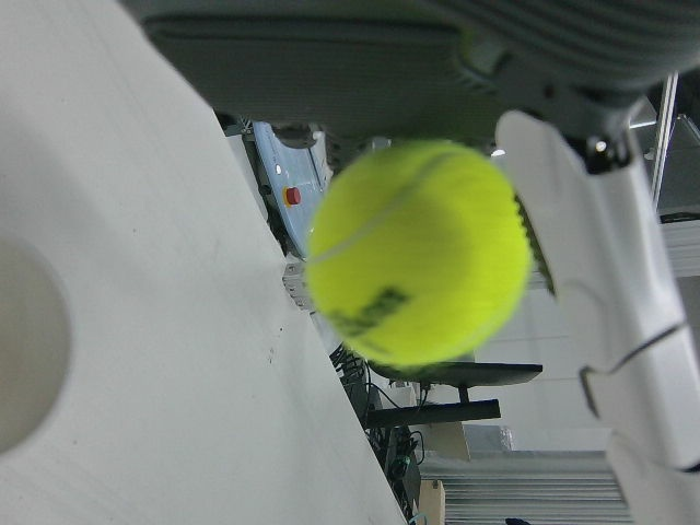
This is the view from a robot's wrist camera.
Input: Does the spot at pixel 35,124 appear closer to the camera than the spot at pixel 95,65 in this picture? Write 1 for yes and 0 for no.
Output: 1
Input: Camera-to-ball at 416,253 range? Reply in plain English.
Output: The distance between the camera and the ball at 416,253 comes out to 18.4 centimeters.
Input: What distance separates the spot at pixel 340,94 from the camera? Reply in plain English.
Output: Seen from the camera, the spot at pixel 340,94 lies at a depth of 10.4 centimeters.
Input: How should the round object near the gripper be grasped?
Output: Firmly but gently, around its middle
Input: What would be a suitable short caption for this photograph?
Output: Tennis ball beside a robotic gripper
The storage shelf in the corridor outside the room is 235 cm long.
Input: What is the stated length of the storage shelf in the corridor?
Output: The storage shelf is stated to be 235 cm long.
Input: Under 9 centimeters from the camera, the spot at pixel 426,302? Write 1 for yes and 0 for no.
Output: 0
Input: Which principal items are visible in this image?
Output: Tennis ball, gripper, white surface, red button, cables
